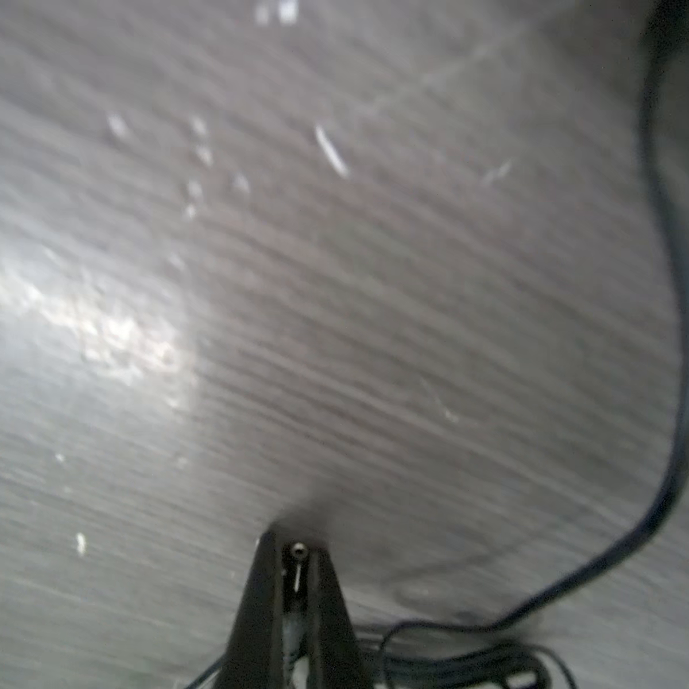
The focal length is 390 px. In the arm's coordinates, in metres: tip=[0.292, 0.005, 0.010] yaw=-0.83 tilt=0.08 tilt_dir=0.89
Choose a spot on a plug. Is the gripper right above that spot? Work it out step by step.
Plug: pixel (297, 550)
Going straight down, the gripper lands at: (308, 562)
Offset right in the image: about -0.003 m
Offset up in the image: about 0.004 m
Image right, in the arm's axes = (cos(yaw), sin(yaw)) = (cos(-0.83), sin(-0.83)) = (0.675, -0.738)
Image up, in the arm's axes = (-sin(yaw), cos(yaw)) = (0.738, 0.675)
Move = offset right * image right + offset up * image up = -0.003 * (0.675, -0.738) + 0.004 * (0.738, 0.675) = (0.001, 0.005) m
New position = tip + move = (0.292, 0.005) + (0.001, 0.005) = (0.293, 0.010) m
Distance to move = sqrt(0.001^2 + 0.005^2) = 0.005 m
Lined up (within 0.02 m)? 0.005 < 0.02, so yes
